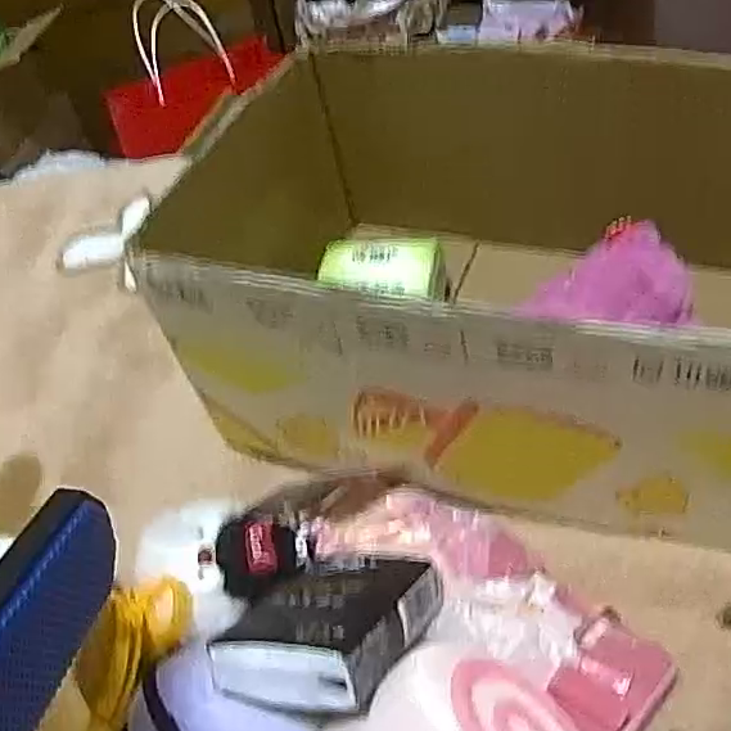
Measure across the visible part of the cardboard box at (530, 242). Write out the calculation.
Actual size ≈ 17.8 cm
Edges: (495, 504), (557, 43)
Apparent size = sqrt((557 - 495)^2 + (504 - 43)^2) = 465 px
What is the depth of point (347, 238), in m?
0.402
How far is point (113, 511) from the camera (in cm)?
30.5
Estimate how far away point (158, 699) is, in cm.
20.5
